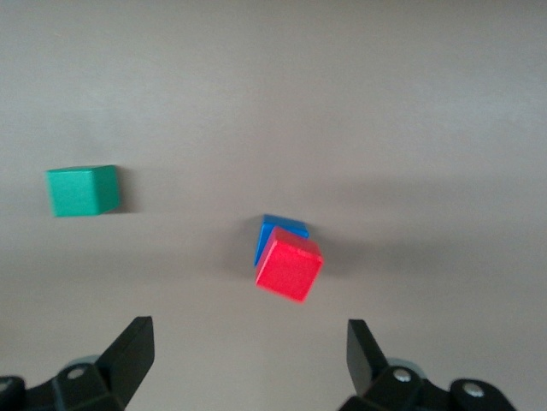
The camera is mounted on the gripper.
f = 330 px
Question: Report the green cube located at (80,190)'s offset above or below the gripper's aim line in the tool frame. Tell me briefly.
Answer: Approximately 5.6 centimetres up.

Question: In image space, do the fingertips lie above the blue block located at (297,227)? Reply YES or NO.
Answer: NO.

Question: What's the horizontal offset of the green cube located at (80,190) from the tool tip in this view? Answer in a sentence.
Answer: It's 18.7 centimetres to the left.

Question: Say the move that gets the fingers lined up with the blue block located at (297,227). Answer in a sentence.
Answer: You'd go 3.6 centimetres to the right and 1.3 centimetres up.

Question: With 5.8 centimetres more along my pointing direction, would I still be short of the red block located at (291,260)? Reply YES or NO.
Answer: YES

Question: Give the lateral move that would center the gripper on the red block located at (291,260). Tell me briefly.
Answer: 2.6 centimetres to the right, roughly.

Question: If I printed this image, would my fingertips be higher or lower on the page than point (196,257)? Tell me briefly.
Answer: The fingertips are lower in the image.

